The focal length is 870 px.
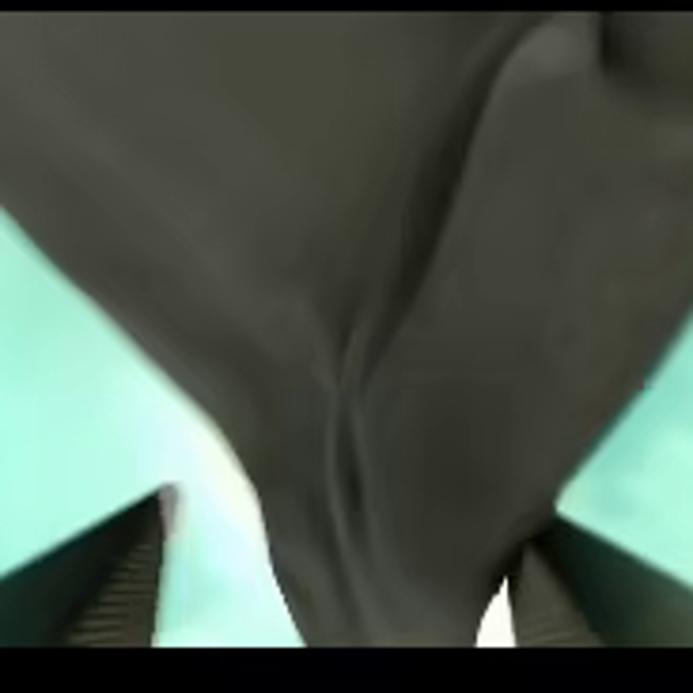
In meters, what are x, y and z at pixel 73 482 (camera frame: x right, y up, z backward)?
(-0.109, -0.055, -0.339)

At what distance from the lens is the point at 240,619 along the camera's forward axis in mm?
336

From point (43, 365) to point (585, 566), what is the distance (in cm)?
25.5

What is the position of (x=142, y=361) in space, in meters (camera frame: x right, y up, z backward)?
(-0.077, -0.006, -0.321)

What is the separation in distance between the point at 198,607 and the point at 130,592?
21.6 centimetres

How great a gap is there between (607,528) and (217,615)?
151 mm

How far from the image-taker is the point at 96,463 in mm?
335

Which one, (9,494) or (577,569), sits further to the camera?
(9,494)

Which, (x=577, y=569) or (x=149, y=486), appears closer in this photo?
(x=577, y=569)

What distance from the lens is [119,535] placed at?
13.5 centimetres

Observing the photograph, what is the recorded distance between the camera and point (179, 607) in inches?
13.41

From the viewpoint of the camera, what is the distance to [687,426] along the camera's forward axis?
0.290m

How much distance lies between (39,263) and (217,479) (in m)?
0.105

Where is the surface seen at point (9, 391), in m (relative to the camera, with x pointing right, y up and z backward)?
(-0.135, -0.018, -0.340)

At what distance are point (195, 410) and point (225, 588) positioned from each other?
7.3 centimetres

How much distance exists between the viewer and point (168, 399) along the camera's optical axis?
0.322m

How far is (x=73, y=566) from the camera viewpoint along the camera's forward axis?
12.2cm

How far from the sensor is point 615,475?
297 millimetres

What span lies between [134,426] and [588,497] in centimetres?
16.7

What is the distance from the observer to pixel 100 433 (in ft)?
1.088
